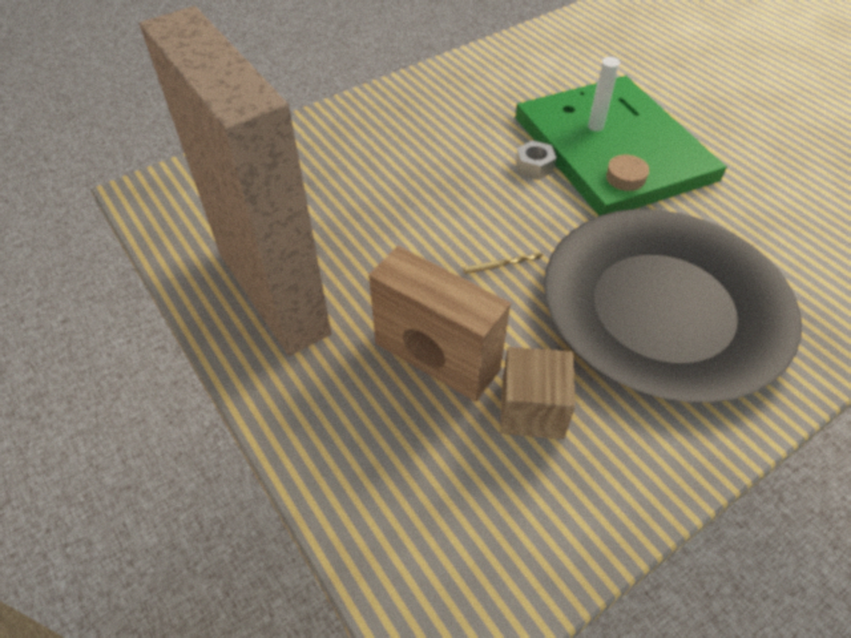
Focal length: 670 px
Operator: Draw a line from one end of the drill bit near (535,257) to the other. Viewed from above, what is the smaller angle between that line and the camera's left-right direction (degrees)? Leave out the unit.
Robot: 15
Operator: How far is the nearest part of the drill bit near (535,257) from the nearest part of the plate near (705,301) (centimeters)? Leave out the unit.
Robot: 1.4
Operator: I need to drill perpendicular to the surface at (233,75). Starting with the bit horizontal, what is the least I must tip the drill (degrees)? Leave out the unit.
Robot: 90
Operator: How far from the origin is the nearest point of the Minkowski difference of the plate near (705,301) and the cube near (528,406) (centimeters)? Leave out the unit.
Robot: 1.8
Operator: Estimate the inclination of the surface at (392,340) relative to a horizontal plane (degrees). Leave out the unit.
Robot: 90
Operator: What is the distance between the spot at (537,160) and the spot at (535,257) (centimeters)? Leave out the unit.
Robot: 12.9
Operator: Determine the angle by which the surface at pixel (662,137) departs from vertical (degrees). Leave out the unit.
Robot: 90
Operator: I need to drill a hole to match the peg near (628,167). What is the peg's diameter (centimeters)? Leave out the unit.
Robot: 3.5
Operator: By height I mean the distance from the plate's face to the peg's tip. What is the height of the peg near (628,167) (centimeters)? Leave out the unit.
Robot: 1.2
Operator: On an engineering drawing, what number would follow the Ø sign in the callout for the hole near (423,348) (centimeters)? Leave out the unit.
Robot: 3.6
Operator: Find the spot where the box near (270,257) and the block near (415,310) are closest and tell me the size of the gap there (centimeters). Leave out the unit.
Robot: 3.4
